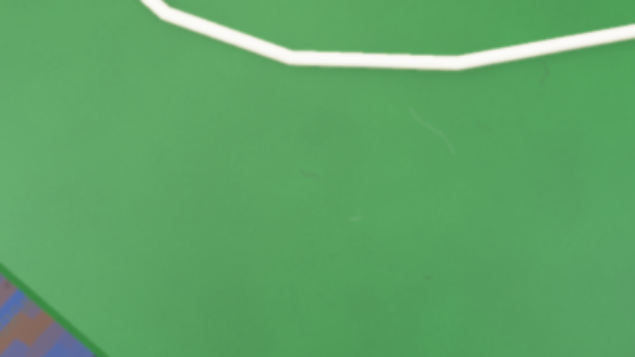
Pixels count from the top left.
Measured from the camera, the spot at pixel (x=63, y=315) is 6.9 in away.
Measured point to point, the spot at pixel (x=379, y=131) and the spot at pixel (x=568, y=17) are 2.0 in apart.
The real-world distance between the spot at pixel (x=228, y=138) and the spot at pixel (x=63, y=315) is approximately 1.9 in.
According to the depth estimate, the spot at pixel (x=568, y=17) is 7.4 in from the camera.
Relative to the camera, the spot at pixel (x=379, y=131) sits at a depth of 7.2 in.
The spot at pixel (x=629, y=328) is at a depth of 7.0 in.
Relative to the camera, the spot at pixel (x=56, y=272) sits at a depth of 6.9 in.
